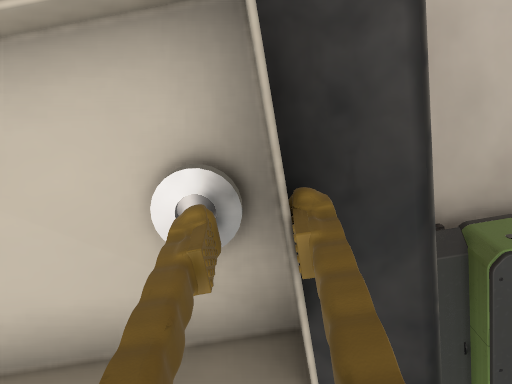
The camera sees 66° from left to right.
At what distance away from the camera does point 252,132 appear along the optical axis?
18.8 centimetres

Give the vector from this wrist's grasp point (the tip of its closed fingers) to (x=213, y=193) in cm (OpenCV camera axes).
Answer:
(-1.9, -1.4, 1.2)

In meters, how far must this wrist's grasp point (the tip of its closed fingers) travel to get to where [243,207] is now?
0.028

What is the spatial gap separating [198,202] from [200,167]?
0.018m

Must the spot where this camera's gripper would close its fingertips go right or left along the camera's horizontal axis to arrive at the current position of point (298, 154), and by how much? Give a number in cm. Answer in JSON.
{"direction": "right", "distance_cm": 2.2}

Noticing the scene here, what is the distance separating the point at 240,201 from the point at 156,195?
0.040 meters

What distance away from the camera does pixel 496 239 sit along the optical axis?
86.3 centimetres

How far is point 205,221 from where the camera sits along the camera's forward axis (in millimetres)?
161

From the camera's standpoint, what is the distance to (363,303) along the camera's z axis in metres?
0.095

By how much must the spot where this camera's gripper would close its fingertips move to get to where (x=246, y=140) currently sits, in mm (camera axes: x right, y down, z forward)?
(-4, -39, 16)

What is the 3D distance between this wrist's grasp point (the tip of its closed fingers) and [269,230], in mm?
32

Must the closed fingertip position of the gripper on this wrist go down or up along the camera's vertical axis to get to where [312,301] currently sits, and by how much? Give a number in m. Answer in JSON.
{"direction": "down", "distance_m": 0.046}

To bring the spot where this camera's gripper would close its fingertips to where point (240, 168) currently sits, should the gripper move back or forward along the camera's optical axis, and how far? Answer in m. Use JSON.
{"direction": "forward", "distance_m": 0.020}

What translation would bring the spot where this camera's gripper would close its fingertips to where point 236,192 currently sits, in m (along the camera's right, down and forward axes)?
(-0.008, -0.014, 0.014)

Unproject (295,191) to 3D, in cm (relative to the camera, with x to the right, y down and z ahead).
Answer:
(1.6, 0.0, 16.4)

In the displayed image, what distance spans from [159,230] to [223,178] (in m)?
0.041

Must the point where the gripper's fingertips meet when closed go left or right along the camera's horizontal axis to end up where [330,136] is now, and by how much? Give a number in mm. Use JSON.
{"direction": "right", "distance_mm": 37}

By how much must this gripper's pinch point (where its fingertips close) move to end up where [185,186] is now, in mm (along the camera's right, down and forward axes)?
(-32, -17, 11)

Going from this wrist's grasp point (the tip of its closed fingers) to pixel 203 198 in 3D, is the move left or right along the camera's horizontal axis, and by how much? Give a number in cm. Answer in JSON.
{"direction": "left", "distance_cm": 2.5}

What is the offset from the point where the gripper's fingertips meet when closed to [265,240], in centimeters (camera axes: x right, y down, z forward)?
(0.6, 1.1, 3.2)
